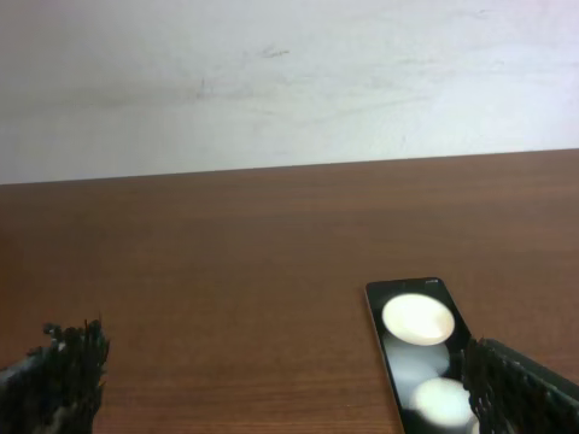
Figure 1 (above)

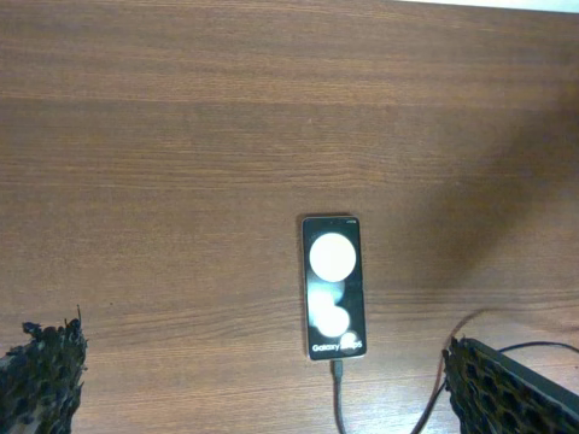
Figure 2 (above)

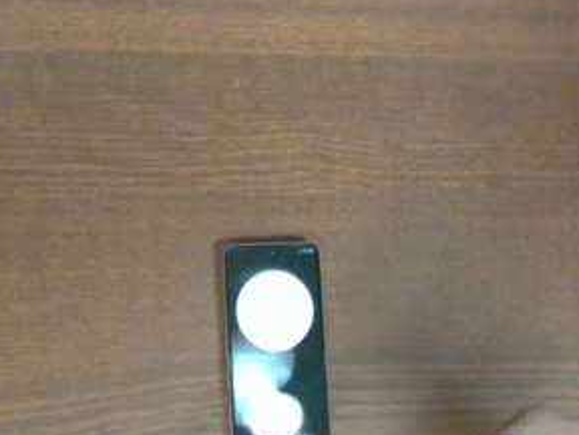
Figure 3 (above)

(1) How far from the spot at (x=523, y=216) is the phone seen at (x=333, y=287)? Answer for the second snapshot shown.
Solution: About 28.2 cm.
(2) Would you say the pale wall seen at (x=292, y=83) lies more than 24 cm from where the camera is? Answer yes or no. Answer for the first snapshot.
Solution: Yes
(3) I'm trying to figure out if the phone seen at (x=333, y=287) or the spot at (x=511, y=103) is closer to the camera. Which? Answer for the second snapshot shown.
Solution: Should be the phone seen at (x=333, y=287).
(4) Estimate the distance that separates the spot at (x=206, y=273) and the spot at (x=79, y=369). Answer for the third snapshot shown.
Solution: About 11.0 cm apart.
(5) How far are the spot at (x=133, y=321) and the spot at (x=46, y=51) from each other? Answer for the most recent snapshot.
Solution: The distance is about 19.9 cm.
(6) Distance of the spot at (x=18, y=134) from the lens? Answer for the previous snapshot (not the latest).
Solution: That's 41.4 cm.
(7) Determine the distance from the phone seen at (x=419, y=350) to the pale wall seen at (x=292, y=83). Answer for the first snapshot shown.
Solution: Roughly 41.0 cm.
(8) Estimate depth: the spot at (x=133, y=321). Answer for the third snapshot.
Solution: The camera is 43.8 cm from the spot at (x=133, y=321).
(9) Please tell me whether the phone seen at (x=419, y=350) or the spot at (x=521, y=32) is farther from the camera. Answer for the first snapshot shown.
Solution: It's the spot at (x=521, y=32).
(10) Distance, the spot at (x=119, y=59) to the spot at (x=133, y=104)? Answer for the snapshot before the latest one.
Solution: That's roughly 5.6 cm.
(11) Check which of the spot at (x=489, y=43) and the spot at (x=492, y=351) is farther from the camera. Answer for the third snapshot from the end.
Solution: It would be the spot at (x=489, y=43).
